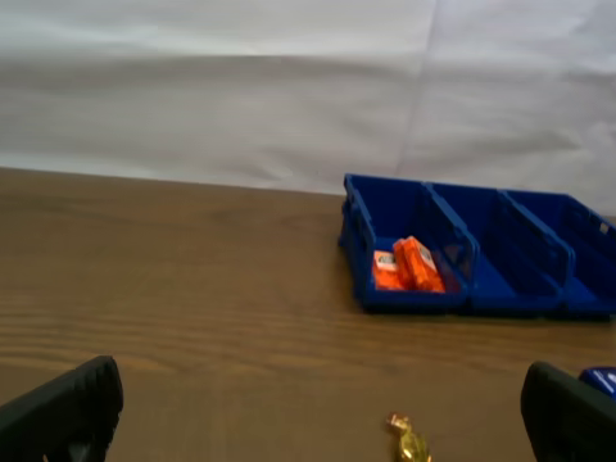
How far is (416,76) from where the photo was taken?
55.0cm

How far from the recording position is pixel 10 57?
0.52 m

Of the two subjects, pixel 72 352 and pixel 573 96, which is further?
pixel 573 96

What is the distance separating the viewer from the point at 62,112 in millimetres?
552

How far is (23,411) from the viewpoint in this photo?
0.07 m

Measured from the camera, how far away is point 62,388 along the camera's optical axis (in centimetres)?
8.2

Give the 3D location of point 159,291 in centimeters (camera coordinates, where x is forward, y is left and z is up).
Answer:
(38.8, 13.8, -5.7)

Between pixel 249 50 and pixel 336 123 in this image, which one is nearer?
pixel 249 50

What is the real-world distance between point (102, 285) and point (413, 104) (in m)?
0.44

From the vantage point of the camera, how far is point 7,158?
0.57m

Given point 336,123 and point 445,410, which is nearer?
point 445,410

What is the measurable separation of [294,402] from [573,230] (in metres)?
0.41

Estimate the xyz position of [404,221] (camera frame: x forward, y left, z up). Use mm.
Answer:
(509, -119, 12)

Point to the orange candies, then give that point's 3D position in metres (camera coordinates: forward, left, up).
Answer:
[408,265], at (0.411, -0.100, -0.034)

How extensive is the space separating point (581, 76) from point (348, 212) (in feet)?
1.33

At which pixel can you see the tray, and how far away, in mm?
(496,262), 488 mm

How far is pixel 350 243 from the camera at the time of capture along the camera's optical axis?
0.44 m

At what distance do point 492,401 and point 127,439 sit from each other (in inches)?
10.36

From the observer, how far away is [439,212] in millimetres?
434

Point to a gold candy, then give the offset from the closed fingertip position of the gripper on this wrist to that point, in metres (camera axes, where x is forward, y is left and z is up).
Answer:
(408,440), offset (0.176, -0.065, -0.103)
